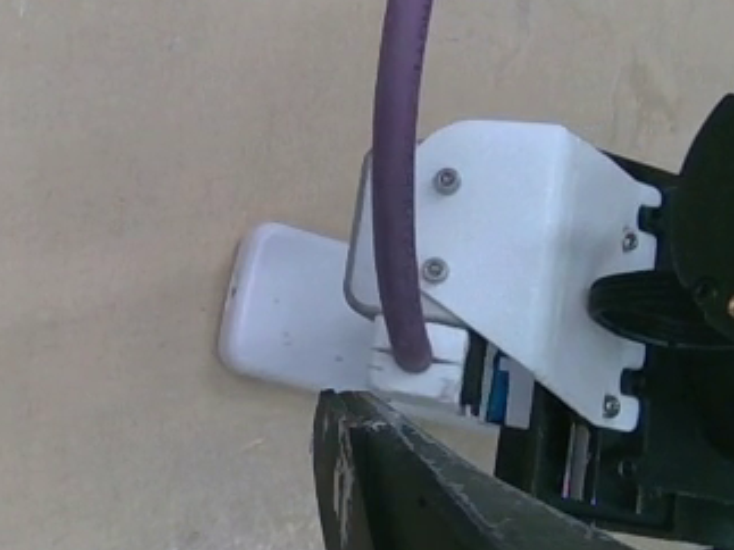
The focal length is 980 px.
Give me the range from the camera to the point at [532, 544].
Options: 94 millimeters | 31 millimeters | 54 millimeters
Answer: 94 millimeters
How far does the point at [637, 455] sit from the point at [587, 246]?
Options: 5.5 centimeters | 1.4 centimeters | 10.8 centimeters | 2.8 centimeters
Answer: 5.5 centimeters
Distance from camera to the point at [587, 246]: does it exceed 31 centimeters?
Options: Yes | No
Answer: No
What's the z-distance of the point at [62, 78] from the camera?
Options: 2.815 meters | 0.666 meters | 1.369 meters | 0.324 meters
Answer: 0.324 meters
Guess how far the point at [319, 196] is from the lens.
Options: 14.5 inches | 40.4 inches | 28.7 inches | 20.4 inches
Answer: 14.5 inches
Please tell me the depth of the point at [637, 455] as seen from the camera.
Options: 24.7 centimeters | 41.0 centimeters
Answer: 24.7 centimeters
